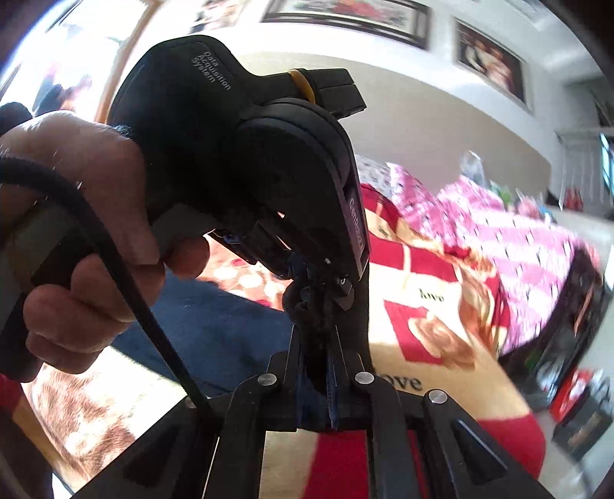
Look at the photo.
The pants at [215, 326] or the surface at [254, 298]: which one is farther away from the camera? the surface at [254, 298]
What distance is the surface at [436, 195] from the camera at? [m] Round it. 1.35 m
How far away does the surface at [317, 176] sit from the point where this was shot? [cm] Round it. 6 cm
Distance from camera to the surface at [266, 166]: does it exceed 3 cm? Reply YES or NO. YES
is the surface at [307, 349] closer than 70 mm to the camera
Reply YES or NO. NO
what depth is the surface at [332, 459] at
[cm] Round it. 11 cm
